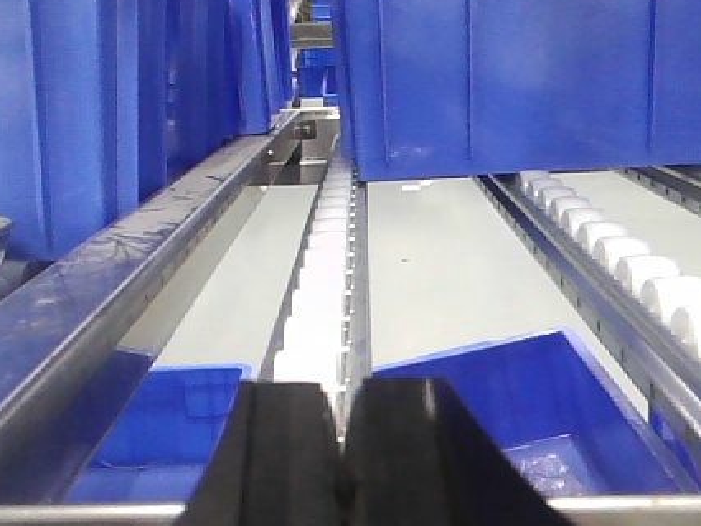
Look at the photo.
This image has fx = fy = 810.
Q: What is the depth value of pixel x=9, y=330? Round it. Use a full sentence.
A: The camera is separated from pixel x=9, y=330 by 0.26 m.
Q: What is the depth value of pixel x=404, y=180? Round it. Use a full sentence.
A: The camera is separated from pixel x=404, y=180 by 0.69 m.
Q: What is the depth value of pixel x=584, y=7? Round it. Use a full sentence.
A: The camera is separated from pixel x=584, y=7 by 0.61 m.
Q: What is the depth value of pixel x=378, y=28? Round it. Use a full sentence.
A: The camera is separated from pixel x=378, y=28 by 0.63 m.
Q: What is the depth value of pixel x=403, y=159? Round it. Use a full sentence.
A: The camera is separated from pixel x=403, y=159 by 0.67 m.
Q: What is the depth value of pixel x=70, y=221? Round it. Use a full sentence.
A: The camera is separated from pixel x=70, y=221 by 0.42 m.
